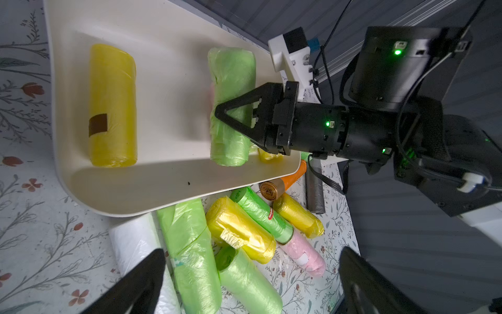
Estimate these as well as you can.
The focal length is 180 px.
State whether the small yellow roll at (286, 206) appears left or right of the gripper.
right
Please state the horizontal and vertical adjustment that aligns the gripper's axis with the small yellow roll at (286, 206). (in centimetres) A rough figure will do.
right 8 centimetres, down 17 centimetres
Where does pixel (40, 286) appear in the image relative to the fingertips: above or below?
below
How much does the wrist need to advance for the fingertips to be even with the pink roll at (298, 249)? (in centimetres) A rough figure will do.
roughly 17 centimetres
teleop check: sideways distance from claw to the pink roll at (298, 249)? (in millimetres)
right 97 millimetres
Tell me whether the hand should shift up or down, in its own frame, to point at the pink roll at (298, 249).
down
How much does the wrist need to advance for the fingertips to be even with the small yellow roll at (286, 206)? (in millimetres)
roughly 223 millimetres
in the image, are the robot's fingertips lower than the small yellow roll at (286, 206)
yes
